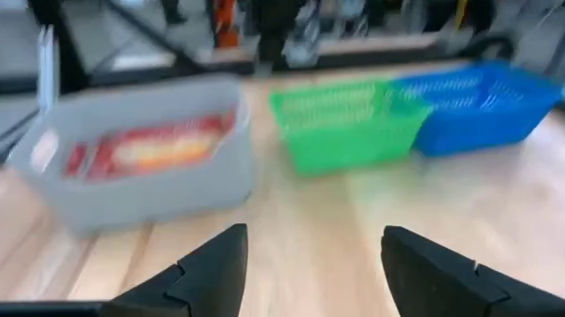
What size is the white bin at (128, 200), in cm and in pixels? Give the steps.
Physical span ~ 17.7 cm
Edges: (22, 175), (248, 135)
Span in the image = sqrt((248 - 22)**2 + (175 - 135)**2) = 230 px
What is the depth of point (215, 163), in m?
0.274
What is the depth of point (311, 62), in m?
0.594
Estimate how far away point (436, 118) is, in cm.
32.1
